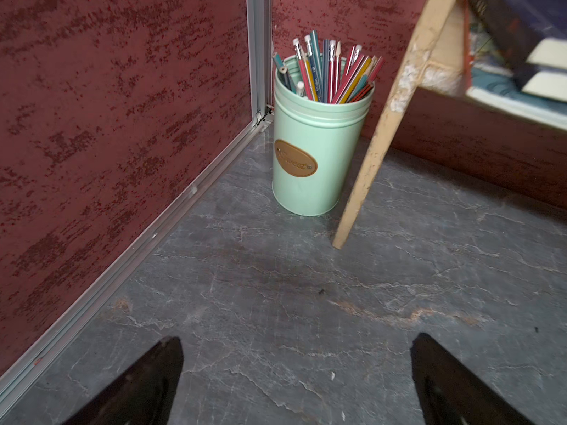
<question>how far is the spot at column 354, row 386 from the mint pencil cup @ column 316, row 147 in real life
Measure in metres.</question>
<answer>I get 0.221 m.</answer>
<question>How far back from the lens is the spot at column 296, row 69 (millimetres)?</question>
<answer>It's about 272 mm away.</answer>
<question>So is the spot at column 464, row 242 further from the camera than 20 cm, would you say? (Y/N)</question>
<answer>Y</answer>
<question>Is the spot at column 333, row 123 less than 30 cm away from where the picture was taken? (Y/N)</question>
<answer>Y</answer>
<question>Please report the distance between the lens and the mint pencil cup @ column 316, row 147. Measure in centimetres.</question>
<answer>It's 24.7 cm away.</answer>
